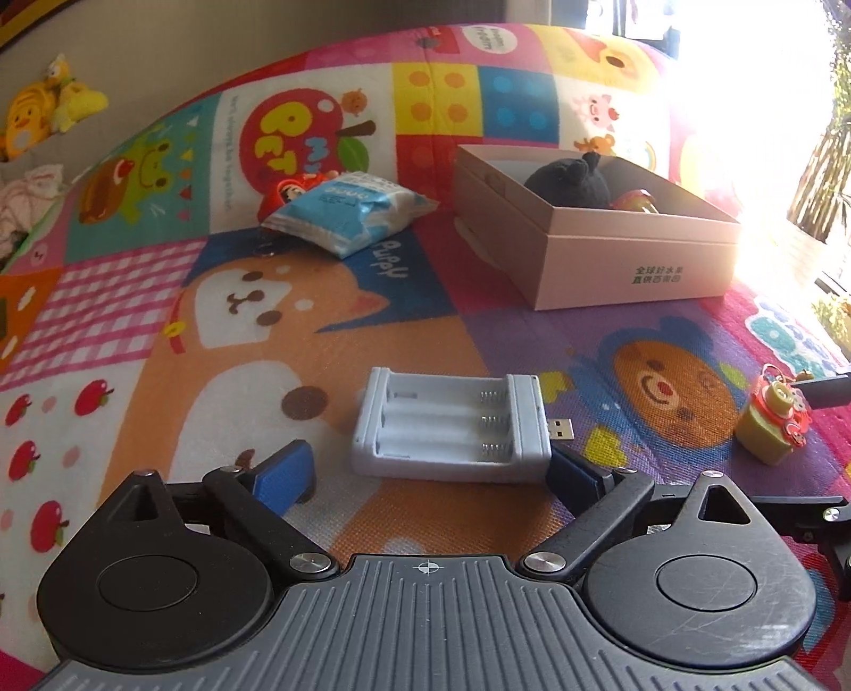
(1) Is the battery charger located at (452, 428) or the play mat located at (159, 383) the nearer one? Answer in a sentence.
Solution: The battery charger is closest.
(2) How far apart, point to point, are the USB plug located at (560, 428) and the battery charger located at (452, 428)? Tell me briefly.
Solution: Roughly 0.050 metres.
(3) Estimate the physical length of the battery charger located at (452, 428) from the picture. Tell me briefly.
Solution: 0.075 metres or so.
